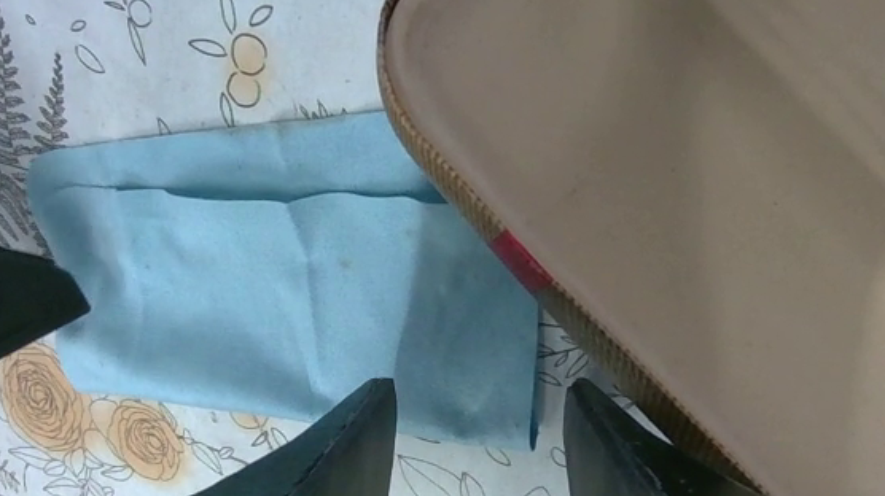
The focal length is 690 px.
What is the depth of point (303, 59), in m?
0.152
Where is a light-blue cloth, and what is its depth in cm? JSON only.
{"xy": [274, 261], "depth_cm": 16.9}
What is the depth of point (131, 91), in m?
0.170
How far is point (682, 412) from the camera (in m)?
0.096
